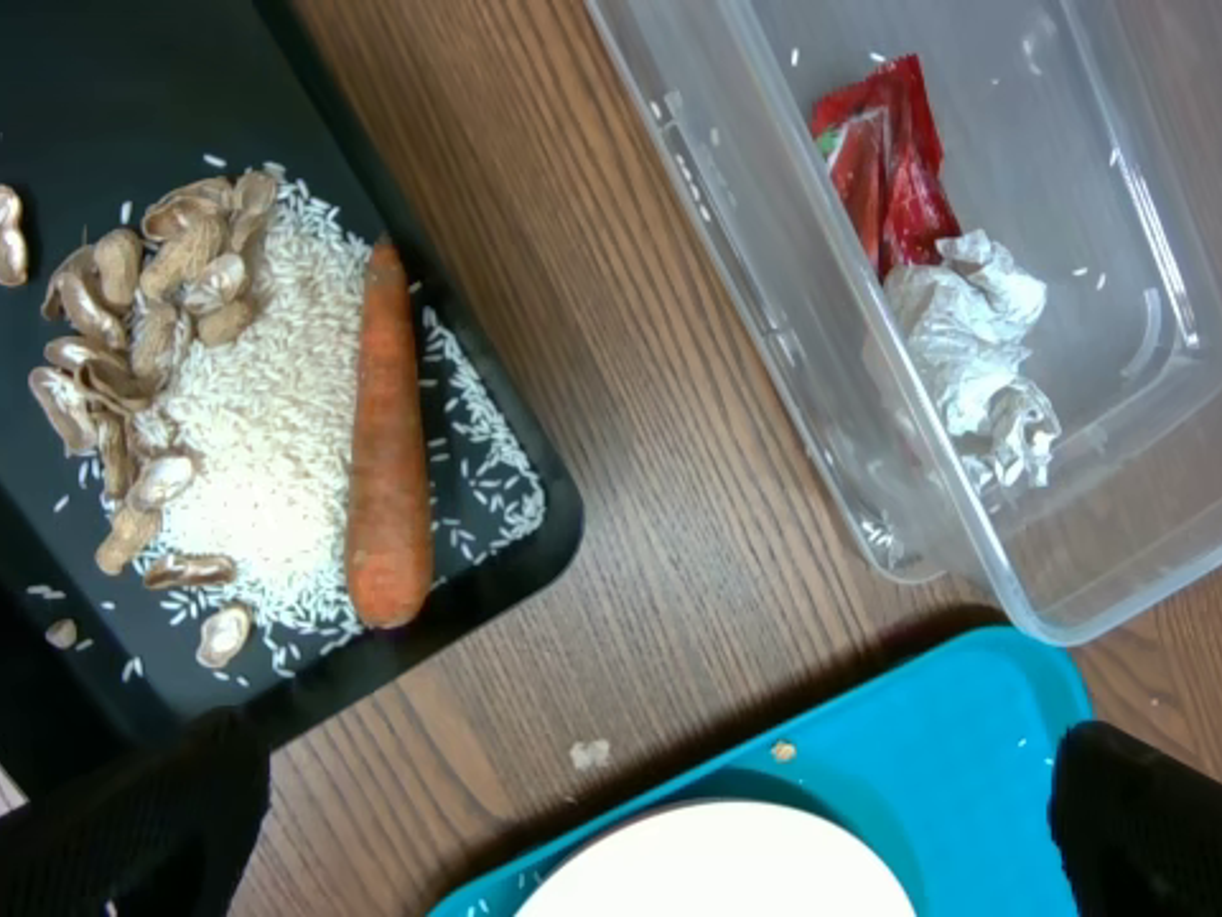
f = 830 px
Question: If the hand sits mid-frame, which side of it, left or right, has less room to spare because of the red wrapper?
Answer: Right.

Question: Should a planner that only sees the right half of the picture be able to grasp the carrot?
Answer: No.

Question: Which way, right or left in the camera's view, would the carrot move if kicked on the side turned toward the red wrapper?
Answer: Left.

Question: If you covered the half of the photo that does show the part of the black tray located at (67, 100), which half would stay visible, right or left?
Answer: Right.

